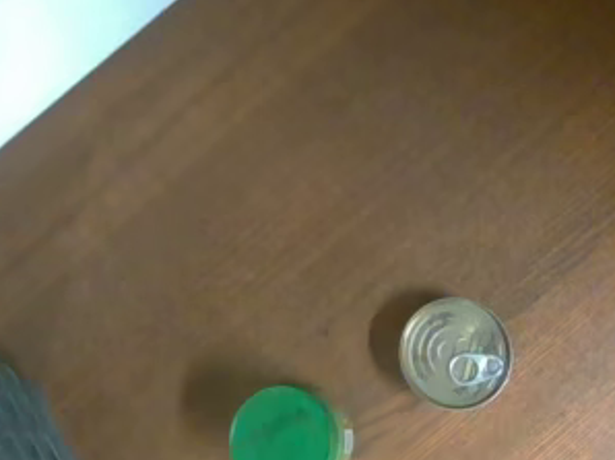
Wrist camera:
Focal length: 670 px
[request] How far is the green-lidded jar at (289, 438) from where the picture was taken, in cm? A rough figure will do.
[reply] 41 centimeters
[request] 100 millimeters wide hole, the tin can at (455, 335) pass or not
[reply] yes
